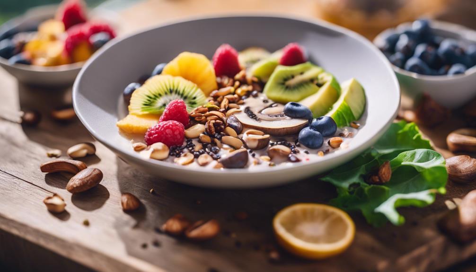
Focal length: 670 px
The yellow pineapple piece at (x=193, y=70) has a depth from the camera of 45.3 cm.
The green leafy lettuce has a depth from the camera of 39.5 cm.
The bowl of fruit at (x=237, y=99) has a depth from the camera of 44.7 cm.
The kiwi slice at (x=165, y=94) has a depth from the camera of 44.0 cm.
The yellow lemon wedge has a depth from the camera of 36.4 cm.
